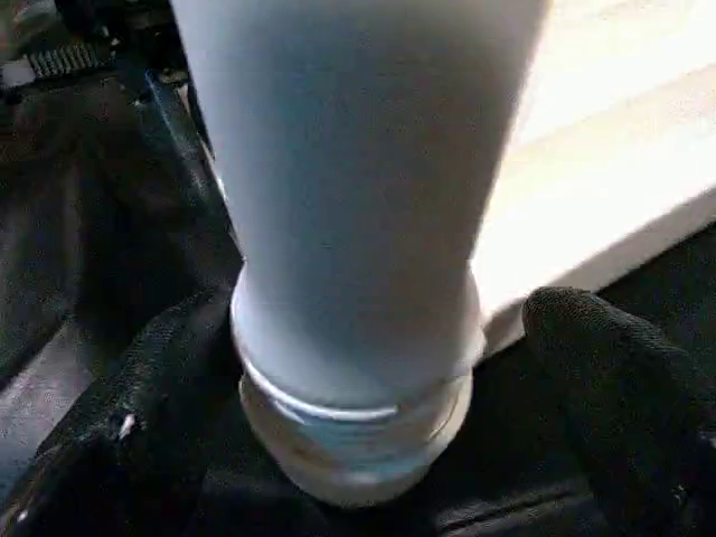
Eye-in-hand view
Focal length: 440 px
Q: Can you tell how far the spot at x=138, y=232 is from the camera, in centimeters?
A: 19.5 cm or so.
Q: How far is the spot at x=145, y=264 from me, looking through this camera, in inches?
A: It's about 7.2 in away.
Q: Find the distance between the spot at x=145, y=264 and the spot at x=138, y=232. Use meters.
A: They're about 0.020 m apart.
